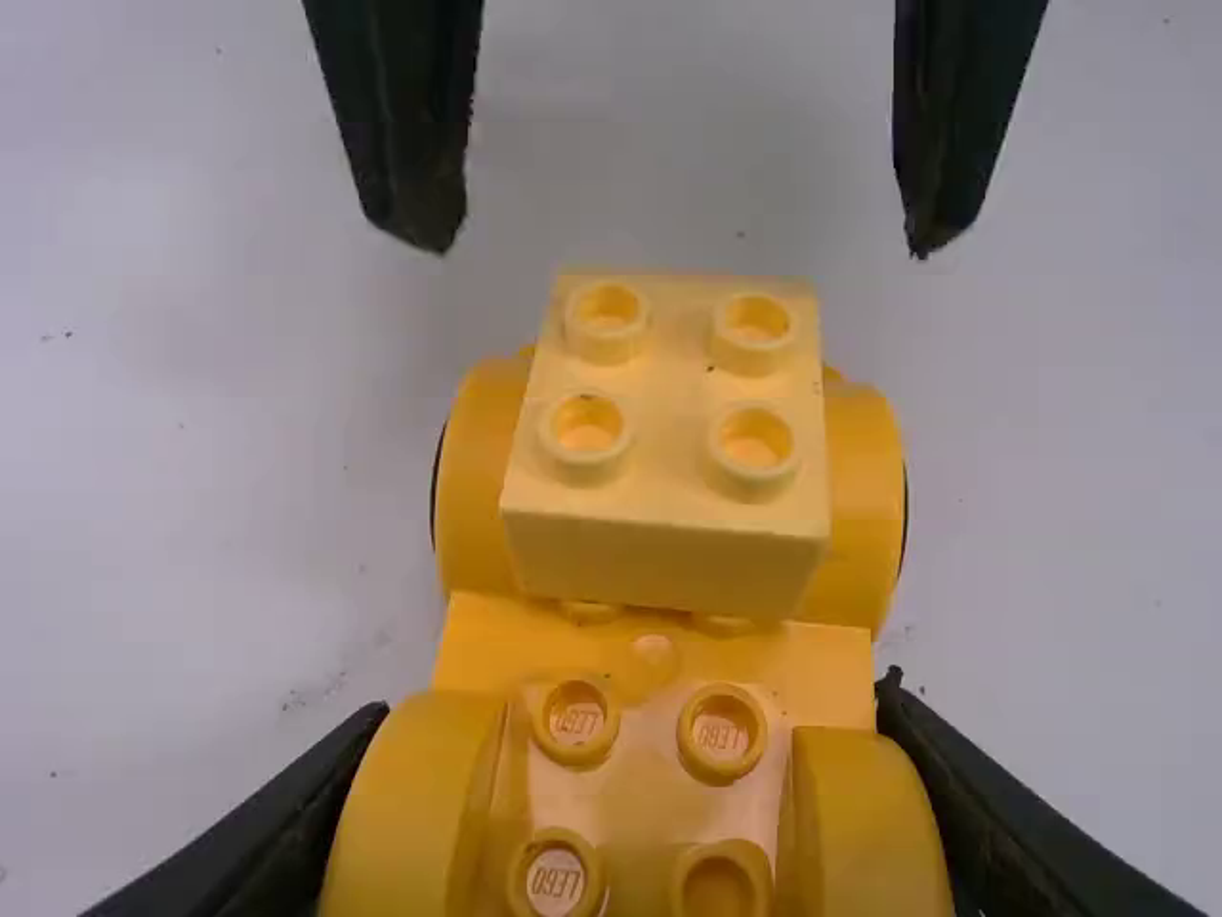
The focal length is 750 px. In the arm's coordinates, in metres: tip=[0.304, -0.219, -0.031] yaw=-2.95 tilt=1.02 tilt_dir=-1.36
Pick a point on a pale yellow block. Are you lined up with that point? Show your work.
Pale yellow block: pixel (669, 472)
Where the gripper would land, going straight down: (631, 736)
Gap right in the picture ≈ 0.007 m
Gap up in the picture ≈ 0.018 m
Picture right, in the arm's axes = (cos(yaw), sin(yaw)) = (cos(-2.95), sin(-2.95)) = (-0.982, -0.190)
Picture up, in the arm's axes = (-sin(yaw), cos(yaw)) = (0.190, -0.982)
Move = gap right × picture right + gap up × picture up = 0.007 × (-0.982, -0.190) + 0.018 × (0.190, -0.982) = (-0.003, -0.019) m
Target = tip + move = (0.304, -0.219) + (-0.003, -0.019) = (0.301, -0.238) m
Length of the move = √((-0.003)² + (-0.019)²) = 0.019 m
Lined up (within 0.02 m)? 0.019 < 0.02, so yes
